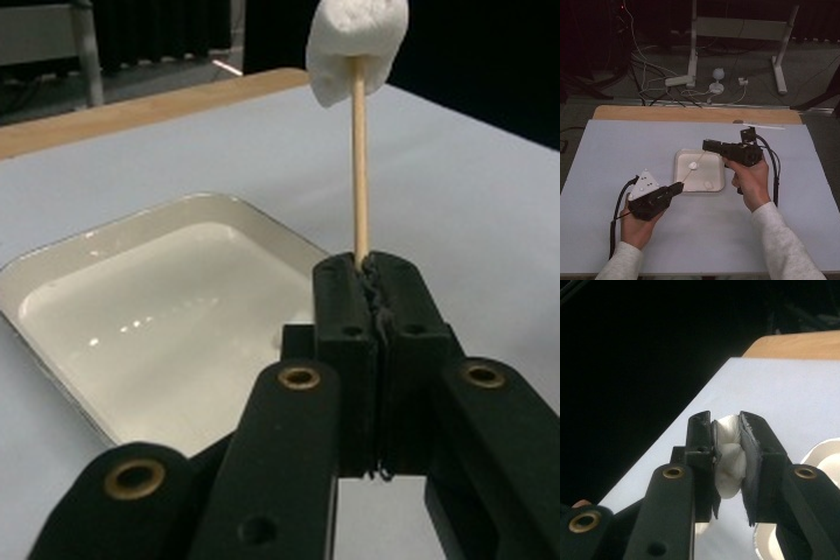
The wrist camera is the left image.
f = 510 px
Does the camera see the point at 451,409 at a greater distance than the white tray at 157,302?
A) Yes
B) No
B

I'd like to know which is nearer the camera: the point at 456,129 or the white marshmallow at 356,43.
A) the point at 456,129
B) the white marshmallow at 356,43
B

What's the camera depth reading for the point at 129,271?
A) 15.8 cm
B) 28.5 cm
B

How far does the point at 486,425 lie from the point of view of this shot?
A) 0.8 cm
B) 6.2 cm
C) 1.6 cm
D) 3.1 cm
B

Find the distance between the point at 90,136 and the camera.
A) 93.9 cm
B) 199.5 cm
C) 44.2 cm
C

